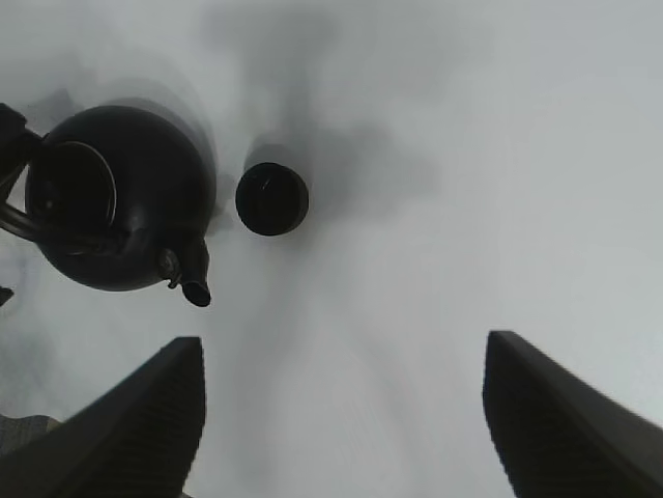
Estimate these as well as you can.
Can you estimate how wide the teacup at (271,198) actually is? [cm] Reply in plain English.
Answer:
Maybe 5.4 centimetres.
What's the as-the-crow-flies distance from the kettle at (115,198) to the teacup at (271,198)? [cm] Reply in plain English.
Answer:
About 10.7 centimetres apart.
Distance of the kettle at (115,198) from the lens? [cm] Reply in plain English.
Answer:
33.9 centimetres or so.
